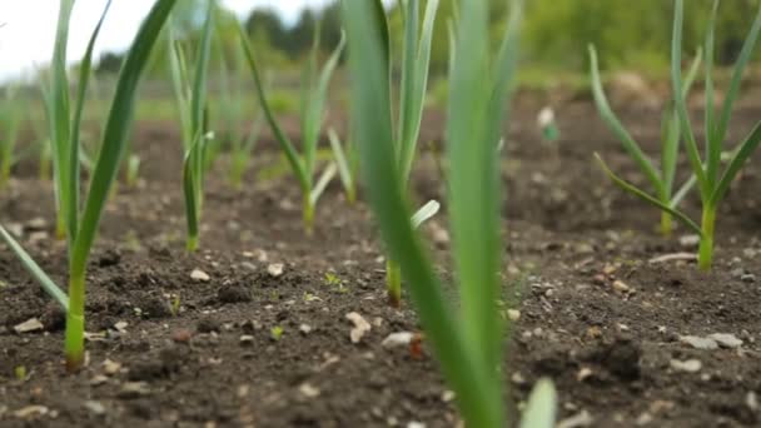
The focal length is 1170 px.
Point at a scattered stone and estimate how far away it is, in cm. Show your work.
Location: (674, 258)
Endpoints: (648, 260), (696, 255)
Size in pixels = √((696 − 648)² + (260 − 255)²) = 48 px
True size ≈ 3.2 cm
Distance from the camera = focal length × true size ÷ size in pixels = 1170 × 3.2 ÷ 48 = 78.0 cm
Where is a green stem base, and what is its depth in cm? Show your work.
Location: (75, 324)
Endpoints: (74, 371), (78, 275)
Size in pixels = √((78 − 74)² + (371 − 275)²) = 96 px
True size ≈ 4.7 cm
Distance from the camera = focal length × true size ÷ size in pixels = 1170 × 4.7 ÷ 96 = 57.3 cm
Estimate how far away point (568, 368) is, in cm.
55.9
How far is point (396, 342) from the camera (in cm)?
56.4
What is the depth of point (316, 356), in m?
0.56
